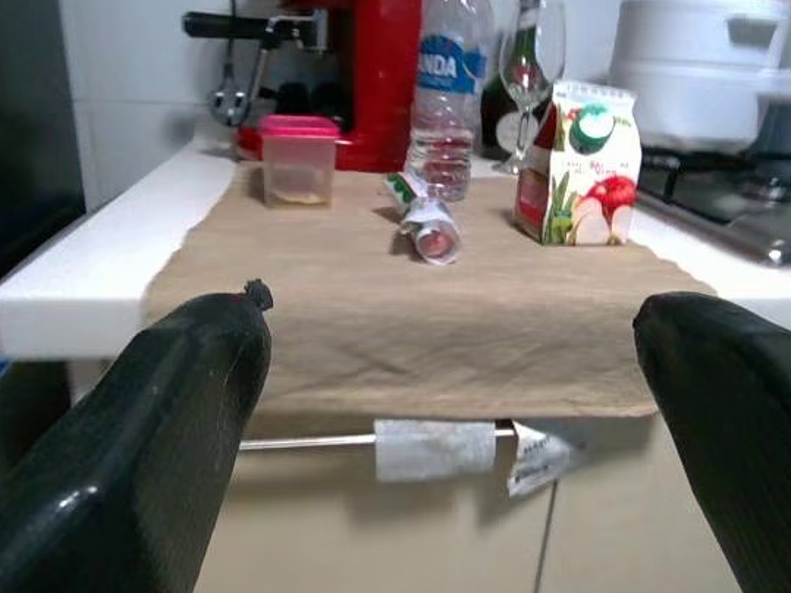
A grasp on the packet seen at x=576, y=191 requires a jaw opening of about 8.1 cm.
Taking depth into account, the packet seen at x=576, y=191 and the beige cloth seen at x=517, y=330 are 13.2 cm apart.
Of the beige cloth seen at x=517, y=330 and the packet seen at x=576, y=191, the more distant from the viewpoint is the packet.
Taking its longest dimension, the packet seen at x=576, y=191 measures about 11.5 cm.
